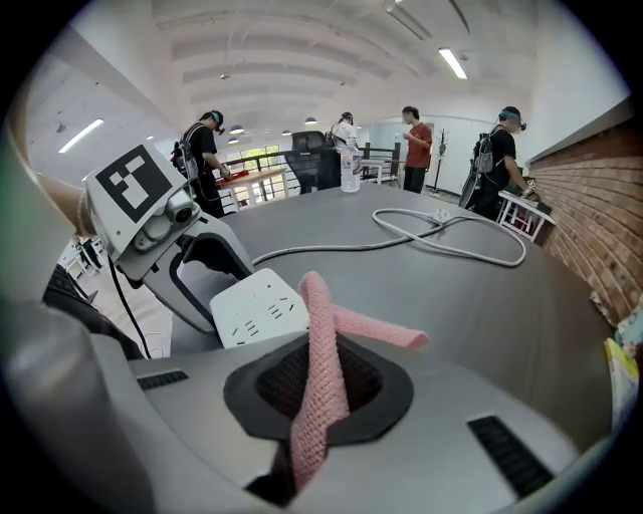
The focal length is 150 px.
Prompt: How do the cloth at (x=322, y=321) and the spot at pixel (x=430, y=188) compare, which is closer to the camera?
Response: The cloth at (x=322, y=321), it seems.

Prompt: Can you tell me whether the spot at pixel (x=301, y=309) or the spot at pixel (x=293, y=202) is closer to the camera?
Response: Going with the spot at pixel (x=301, y=309).

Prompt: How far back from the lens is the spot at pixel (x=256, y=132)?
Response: Estimated at 3696 mm.

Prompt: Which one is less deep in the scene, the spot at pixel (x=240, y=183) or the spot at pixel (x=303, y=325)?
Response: The closer one is the spot at pixel (x=303, y=325).

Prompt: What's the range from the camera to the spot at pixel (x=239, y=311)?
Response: It's about 132 mm away.

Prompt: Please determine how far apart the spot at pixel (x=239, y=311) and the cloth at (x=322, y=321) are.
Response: Approximately 93 mm.

